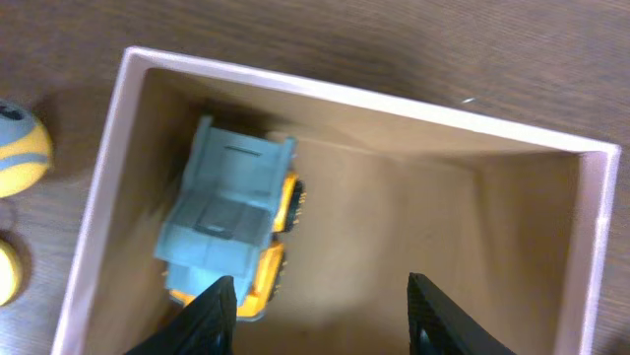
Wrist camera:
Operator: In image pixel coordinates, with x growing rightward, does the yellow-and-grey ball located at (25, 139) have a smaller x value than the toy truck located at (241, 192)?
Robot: yes
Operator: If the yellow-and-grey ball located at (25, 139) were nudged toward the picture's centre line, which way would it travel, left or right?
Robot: right
